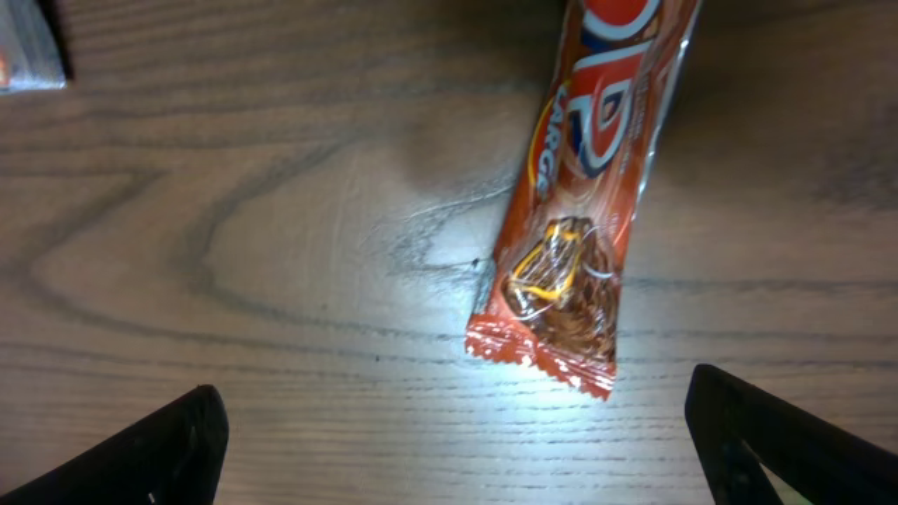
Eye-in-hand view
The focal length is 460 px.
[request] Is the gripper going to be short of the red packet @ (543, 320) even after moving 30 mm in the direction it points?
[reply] Yep.
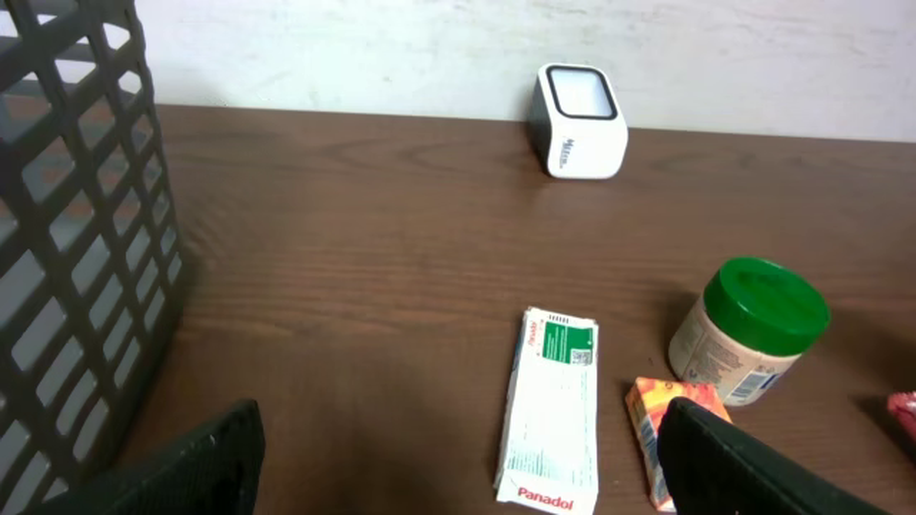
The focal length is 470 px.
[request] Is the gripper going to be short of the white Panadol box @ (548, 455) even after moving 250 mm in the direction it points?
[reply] Nope.
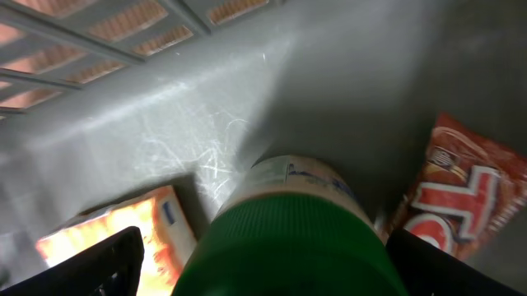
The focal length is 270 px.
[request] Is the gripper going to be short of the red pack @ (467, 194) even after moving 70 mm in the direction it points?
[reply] Nope.
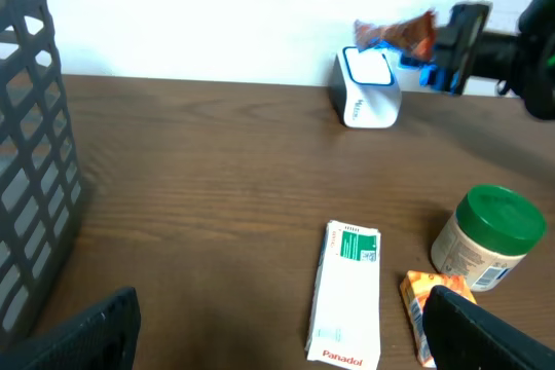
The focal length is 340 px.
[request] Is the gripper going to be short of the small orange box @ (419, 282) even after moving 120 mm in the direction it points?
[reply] Yep.
